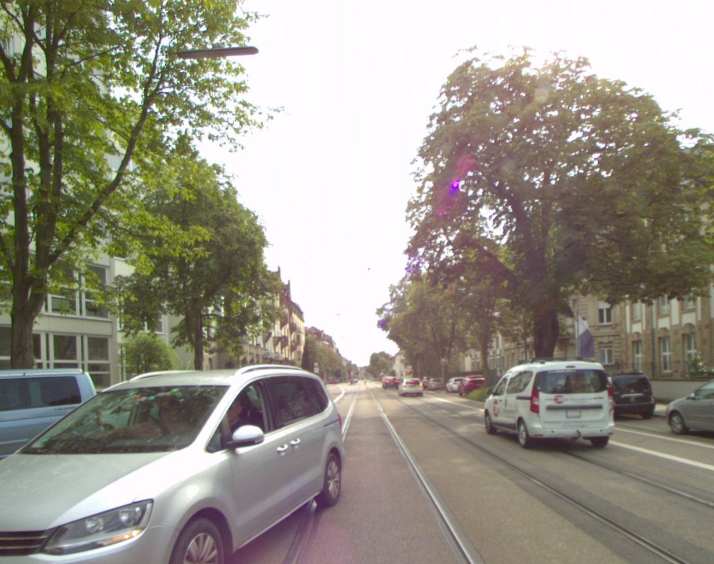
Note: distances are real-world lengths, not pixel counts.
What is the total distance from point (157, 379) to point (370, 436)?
19.7 metres

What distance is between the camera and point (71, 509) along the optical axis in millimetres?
2861

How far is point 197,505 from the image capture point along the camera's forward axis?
3159 mm

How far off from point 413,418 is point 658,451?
10.2 metres

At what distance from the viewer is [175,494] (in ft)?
9.93

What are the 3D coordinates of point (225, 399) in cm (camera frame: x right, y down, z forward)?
(-115, 101, 425)

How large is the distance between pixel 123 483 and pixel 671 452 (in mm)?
10839

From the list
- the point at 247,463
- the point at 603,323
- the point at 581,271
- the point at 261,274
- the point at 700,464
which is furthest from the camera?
the point at 603,323

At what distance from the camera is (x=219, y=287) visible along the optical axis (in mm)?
26351

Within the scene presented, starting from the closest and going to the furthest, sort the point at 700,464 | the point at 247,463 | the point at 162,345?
1. the point at 247,463
2. the point at 700,464
3. the point at 162,345

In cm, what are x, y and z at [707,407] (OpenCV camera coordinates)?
(797, 287, 1131)

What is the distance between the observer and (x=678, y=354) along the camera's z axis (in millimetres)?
30141

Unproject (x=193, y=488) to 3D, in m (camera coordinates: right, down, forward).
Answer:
(-1.11, 1.39, 3.20)

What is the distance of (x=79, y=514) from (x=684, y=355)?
3411 cm

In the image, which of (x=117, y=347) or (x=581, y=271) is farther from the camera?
(x=117, y=347)

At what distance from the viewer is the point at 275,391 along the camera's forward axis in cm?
510

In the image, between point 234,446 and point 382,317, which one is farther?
point 382,317

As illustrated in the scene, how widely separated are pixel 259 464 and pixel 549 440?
20.4 feet

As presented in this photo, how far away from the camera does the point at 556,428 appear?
850 cm

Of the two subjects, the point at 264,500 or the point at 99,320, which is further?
the point at 99,320

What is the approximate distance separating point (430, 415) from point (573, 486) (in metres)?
14.1

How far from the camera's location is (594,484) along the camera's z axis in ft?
23.4

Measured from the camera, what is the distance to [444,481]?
7486mm
